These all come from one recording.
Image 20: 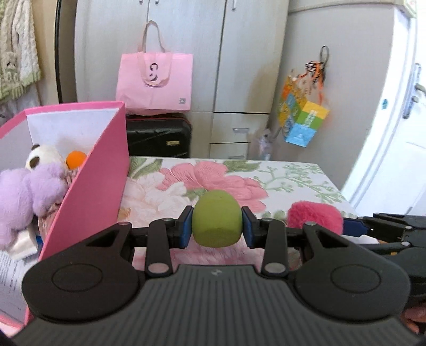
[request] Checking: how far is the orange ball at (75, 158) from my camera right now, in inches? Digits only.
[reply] 9.4
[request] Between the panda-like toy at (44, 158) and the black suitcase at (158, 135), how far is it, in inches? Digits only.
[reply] 22.8
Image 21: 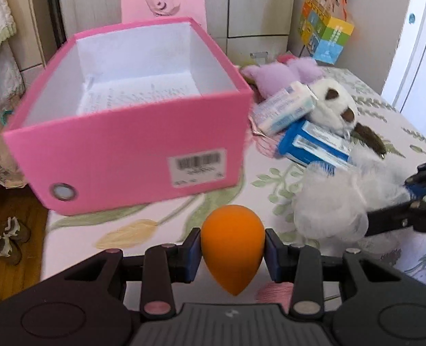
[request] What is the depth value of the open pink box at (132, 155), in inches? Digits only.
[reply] 7.7
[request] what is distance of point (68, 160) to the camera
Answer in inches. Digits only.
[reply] 7.1
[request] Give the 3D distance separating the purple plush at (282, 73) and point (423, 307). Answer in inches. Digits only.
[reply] 13.2
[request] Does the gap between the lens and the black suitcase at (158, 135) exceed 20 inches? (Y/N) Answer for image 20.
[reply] Y
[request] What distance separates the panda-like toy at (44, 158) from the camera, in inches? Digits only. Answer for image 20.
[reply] 7.1
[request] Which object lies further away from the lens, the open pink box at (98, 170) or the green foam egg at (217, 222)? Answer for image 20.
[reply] open pink box
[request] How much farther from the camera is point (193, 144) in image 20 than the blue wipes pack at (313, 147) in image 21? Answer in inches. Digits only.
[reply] 31.4
